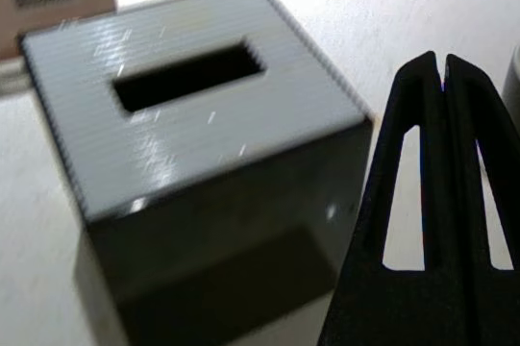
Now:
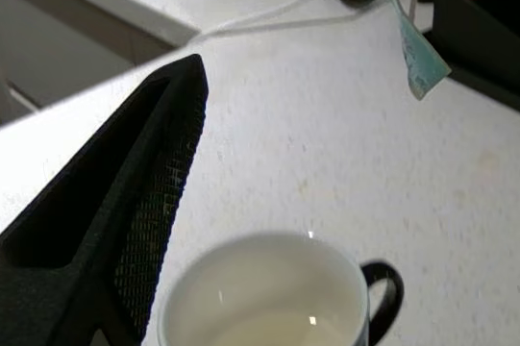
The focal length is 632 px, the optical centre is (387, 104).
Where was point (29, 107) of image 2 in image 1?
out of view
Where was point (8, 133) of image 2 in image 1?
out of view
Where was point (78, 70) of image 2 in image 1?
out of view
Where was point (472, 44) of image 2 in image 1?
out of view
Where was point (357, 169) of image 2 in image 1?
out of view
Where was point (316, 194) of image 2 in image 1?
out of view
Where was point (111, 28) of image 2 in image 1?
out of view
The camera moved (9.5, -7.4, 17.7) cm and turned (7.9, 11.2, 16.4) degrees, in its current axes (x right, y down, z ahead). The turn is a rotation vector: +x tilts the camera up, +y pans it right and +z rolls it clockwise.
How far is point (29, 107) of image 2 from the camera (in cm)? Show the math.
Match in image 1: out of view, so can't triangulate
Depth: about 118.6 cm
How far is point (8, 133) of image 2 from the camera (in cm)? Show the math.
Match in image 1: out of view, so can't triangulate
Depth: about 53.0 cm
